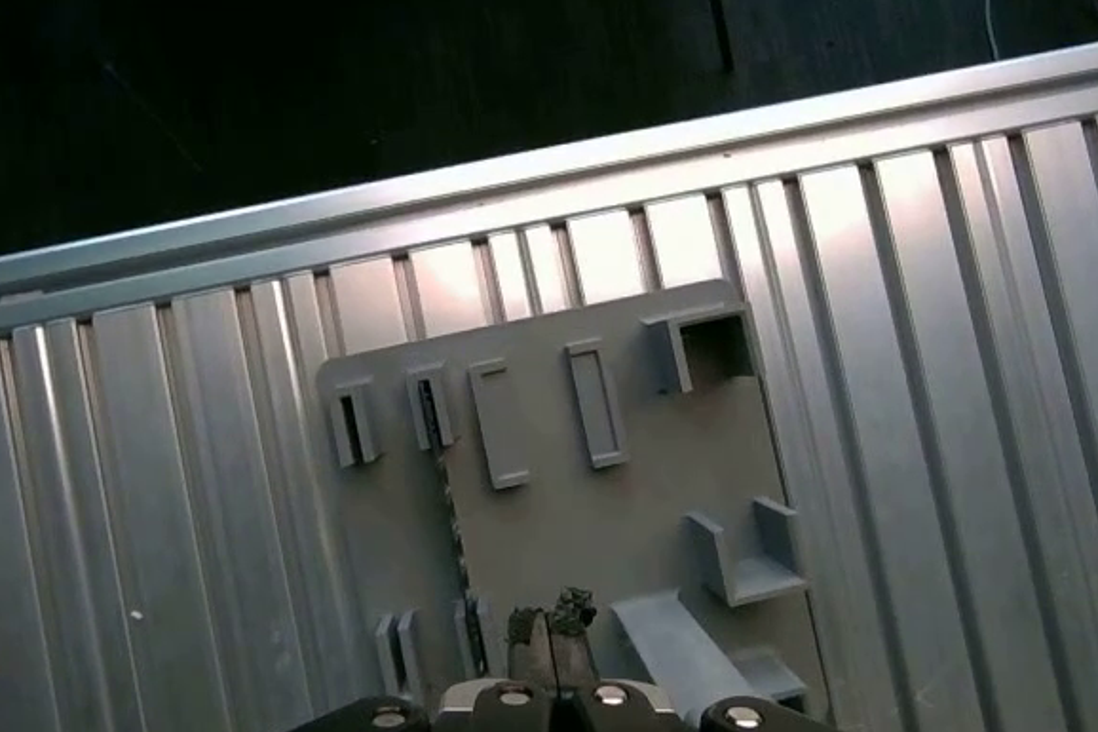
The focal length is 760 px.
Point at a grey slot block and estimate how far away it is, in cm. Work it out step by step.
Position in the image: (603, 426)
Edge pixels: (583, 340), (612, 464)
Apparent span = √((612 − 583)² + (464 − 340)²) = 127 px
Actual span ≈ 5.9 cm
Depth = focal length × actual span / apparent span = 760 × 5.9 / 127 = 35.3 cm
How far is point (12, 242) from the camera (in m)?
1.20
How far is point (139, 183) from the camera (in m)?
1.21
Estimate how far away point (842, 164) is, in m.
0.38
